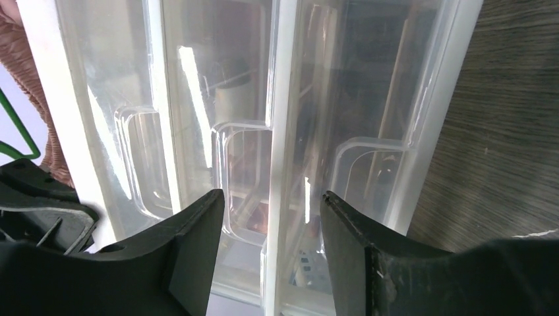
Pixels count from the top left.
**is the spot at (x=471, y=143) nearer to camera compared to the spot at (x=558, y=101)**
No

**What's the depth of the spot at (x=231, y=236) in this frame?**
About 18.9 centimeters

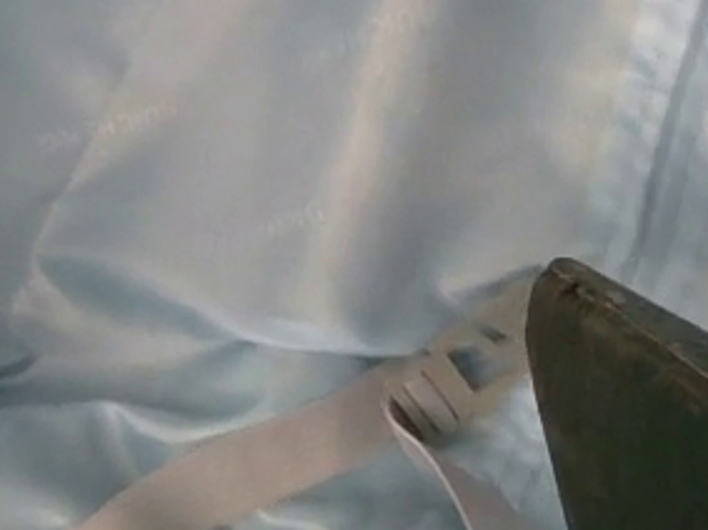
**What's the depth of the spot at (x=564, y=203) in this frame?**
About 32.1 centimeters

